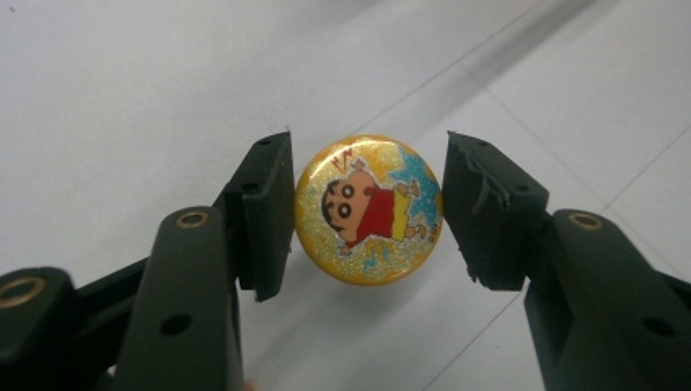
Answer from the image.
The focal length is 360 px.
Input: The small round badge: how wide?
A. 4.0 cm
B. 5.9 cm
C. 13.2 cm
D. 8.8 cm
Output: A
